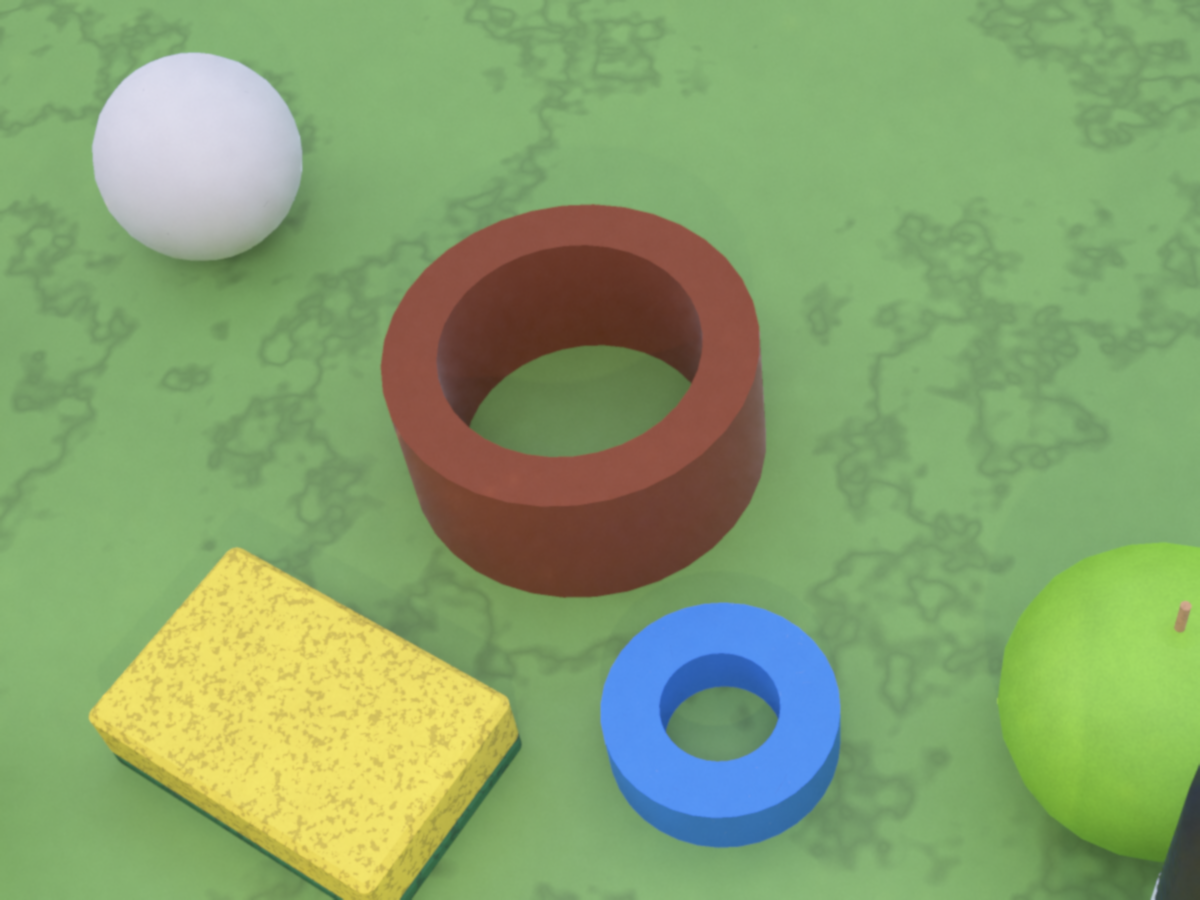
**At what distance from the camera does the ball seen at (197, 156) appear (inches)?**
23.2 in

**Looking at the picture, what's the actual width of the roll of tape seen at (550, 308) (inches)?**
4.1 in

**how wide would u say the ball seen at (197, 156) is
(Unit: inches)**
2.6 in

